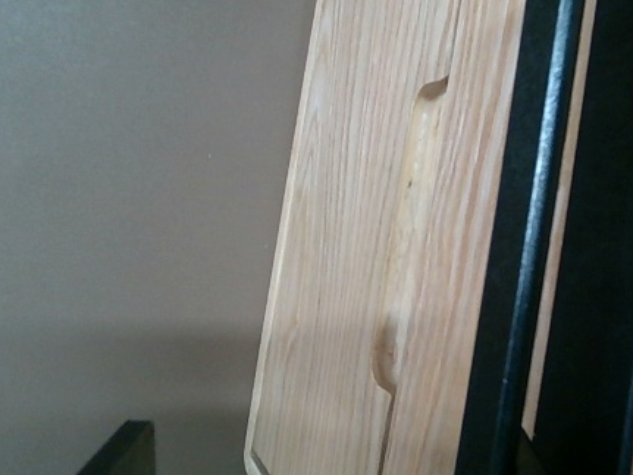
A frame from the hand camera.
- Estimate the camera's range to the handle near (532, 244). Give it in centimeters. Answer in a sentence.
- The distance between the lens and the handle near (532, 244) is 11.8 centimeters.
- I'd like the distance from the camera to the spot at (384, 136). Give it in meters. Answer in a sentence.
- The camera is separated from the spot at (384, 136) by 0.249 meters.
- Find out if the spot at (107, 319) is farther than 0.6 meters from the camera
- Nope.
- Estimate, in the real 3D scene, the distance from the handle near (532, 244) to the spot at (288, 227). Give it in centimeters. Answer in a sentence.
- distance from the handle near (532, 244) to the spot at (288, 227) is roughly 23.6 centimeters
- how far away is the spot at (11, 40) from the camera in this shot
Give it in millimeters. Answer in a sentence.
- Relative to the camera, the spot at (11, 40) sits at a depth of 296 millimeters.
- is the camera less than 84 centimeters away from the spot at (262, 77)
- Yep.
